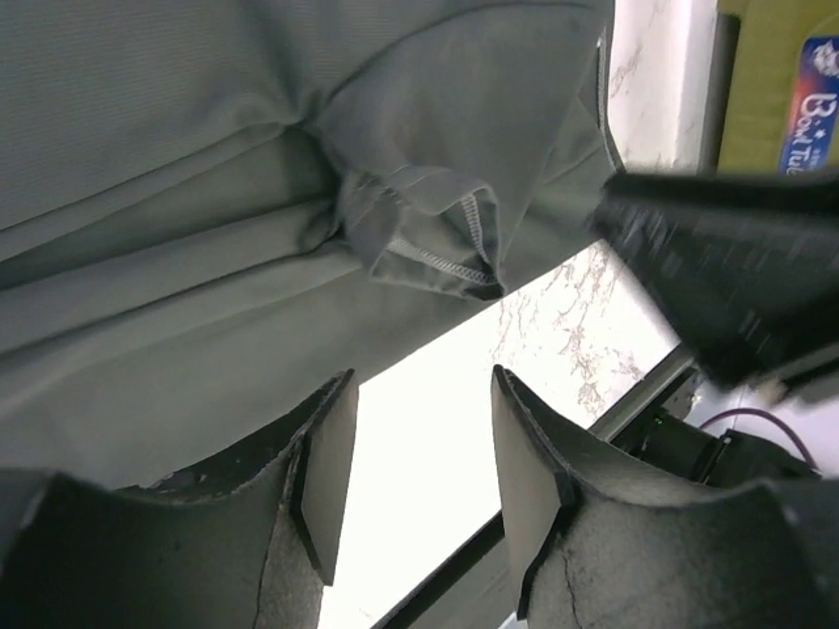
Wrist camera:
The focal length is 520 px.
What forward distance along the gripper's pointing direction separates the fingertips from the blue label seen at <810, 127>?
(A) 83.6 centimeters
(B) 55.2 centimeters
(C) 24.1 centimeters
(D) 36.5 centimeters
(C) 24.1 centimeters
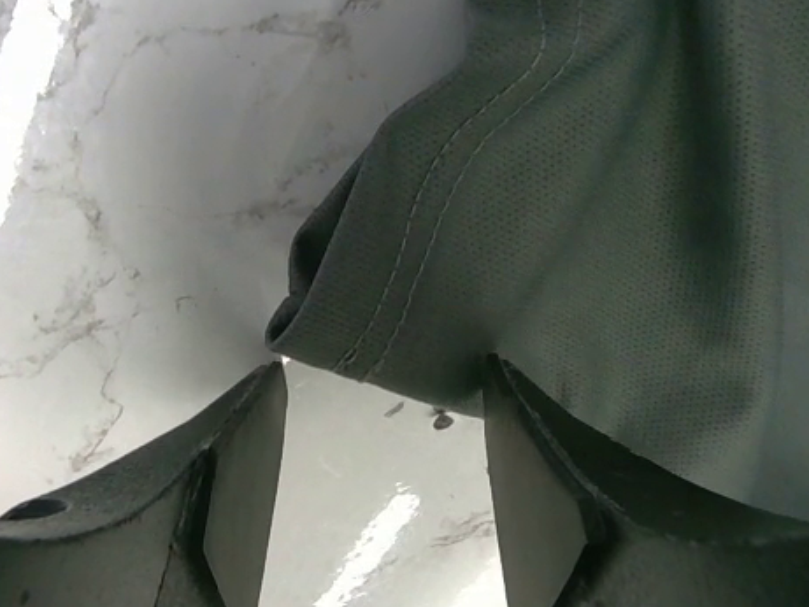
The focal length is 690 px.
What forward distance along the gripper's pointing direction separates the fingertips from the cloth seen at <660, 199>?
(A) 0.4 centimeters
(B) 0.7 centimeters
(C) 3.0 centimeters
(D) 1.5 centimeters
(C) 3.0 centimeters
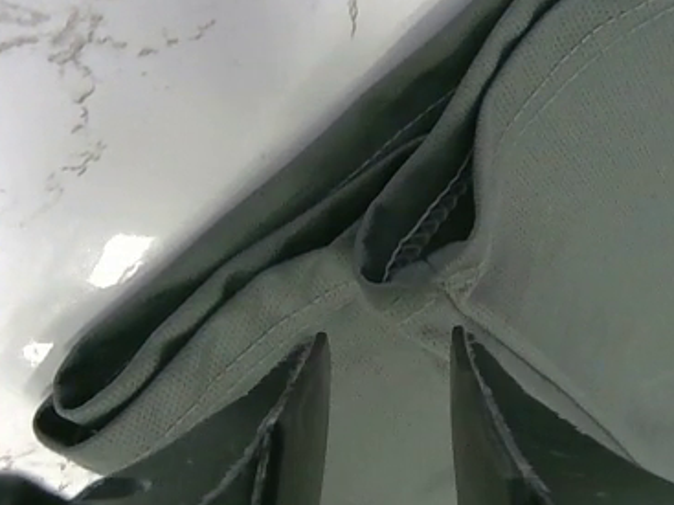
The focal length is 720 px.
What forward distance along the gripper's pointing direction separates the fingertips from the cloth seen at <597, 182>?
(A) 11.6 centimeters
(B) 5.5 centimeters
(B) 5.5 centimeters
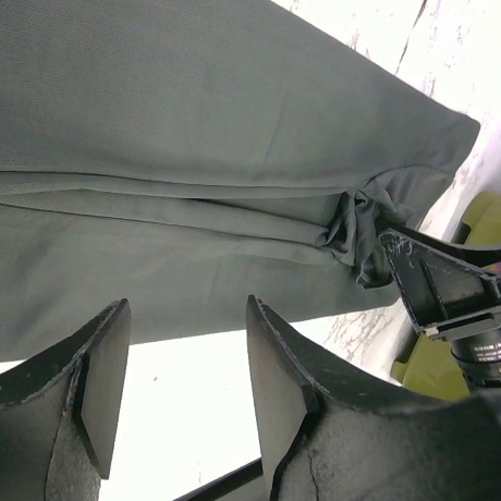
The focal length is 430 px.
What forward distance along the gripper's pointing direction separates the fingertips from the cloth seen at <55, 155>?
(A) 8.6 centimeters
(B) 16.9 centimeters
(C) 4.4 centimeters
(A) 8.6 centimeters
